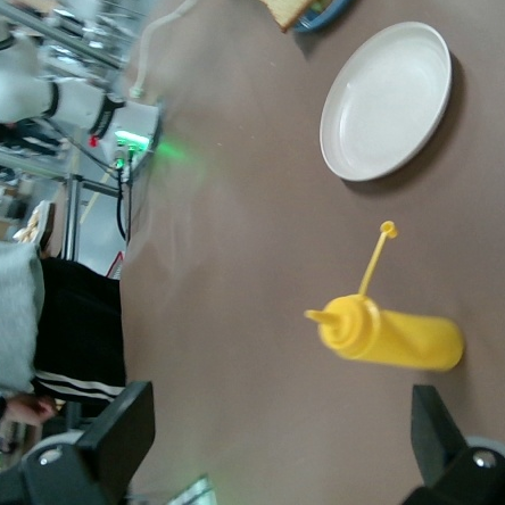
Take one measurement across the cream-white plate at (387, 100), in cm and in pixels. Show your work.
Physical size ≈ 19.5 cm
Opposite edges: (347, 179), (425, 24)
Apparent size = √((425 - 347)² + (179 - 24)²) = 174 px
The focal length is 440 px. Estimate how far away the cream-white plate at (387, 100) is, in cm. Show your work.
Distance from the camera = focal length × physical size / apparent size = 440 × 19.5 / 174 = 49.3 cm
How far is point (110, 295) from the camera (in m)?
1.140
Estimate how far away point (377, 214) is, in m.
0.512
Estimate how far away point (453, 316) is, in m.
0.408
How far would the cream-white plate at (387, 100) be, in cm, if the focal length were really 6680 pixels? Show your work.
Distance from the camera = focal length × physical size / apparent size = 6680 × 19.5 / 174 = 748.6 cm
